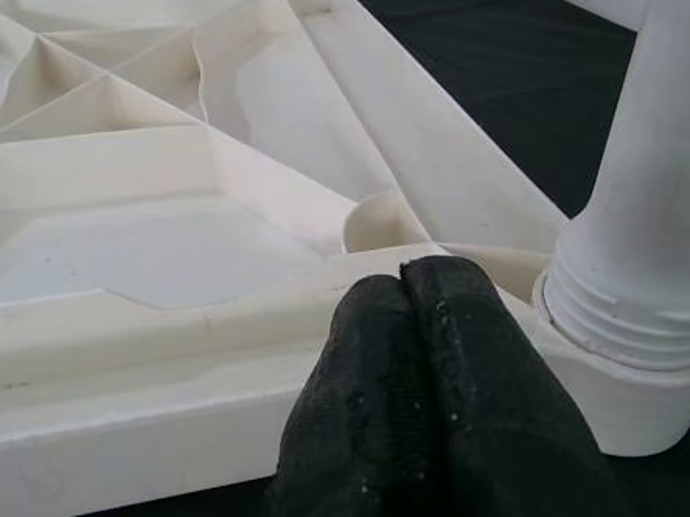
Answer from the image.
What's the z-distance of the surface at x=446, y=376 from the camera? Approx. 2.7 inches
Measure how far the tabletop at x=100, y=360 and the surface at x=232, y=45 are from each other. Approx. 10.2 inches
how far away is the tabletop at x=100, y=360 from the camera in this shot Approx. 6.4 inches
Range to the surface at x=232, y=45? Approx. 14.7 inches
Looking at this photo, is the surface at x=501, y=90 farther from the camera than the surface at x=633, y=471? Yes
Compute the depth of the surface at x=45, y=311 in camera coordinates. Approx. 6.3 inches
